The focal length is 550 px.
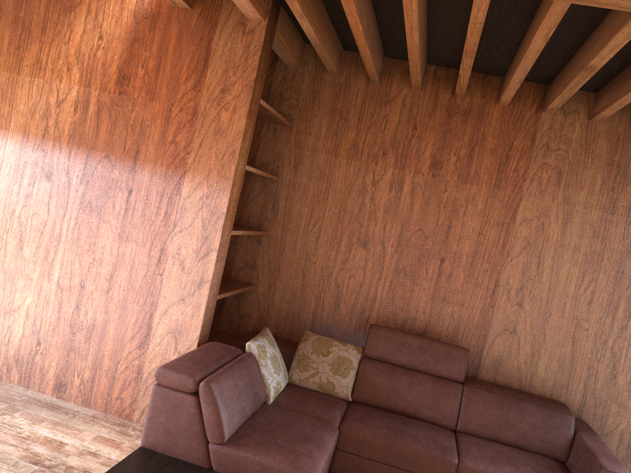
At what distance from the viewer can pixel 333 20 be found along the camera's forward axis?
10.3ft

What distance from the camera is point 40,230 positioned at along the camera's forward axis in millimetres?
3141

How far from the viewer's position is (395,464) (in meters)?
2.82

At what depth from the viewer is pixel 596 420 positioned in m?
3.39

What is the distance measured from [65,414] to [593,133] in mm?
3484

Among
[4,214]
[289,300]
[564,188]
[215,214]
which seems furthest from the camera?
[289,300]

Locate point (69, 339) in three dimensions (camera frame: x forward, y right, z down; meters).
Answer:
(3.11, -1.45, 0.57)

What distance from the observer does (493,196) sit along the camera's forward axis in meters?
3.49

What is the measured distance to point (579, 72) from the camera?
262 centimetres

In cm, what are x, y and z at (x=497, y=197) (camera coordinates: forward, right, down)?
(349, 110, -27)

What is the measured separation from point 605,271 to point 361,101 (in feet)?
6.16

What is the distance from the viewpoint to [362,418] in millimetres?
3012

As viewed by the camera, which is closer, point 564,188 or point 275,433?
point 275,433

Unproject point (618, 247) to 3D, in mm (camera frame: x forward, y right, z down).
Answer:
(3356, 1805, 47)

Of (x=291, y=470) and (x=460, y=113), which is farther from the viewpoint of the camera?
(x=460, y=113)

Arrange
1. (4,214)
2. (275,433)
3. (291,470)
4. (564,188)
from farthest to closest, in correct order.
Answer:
(564,188)
(4,214)
(275,433)
(291,470)

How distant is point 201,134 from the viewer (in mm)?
2959

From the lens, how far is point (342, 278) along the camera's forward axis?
3.67 m

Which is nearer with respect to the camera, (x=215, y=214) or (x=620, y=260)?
(x=215, y=214)

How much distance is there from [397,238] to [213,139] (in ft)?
4.50

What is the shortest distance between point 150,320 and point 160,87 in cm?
129

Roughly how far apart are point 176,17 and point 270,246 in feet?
5.07

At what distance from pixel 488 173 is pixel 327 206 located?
106 cm
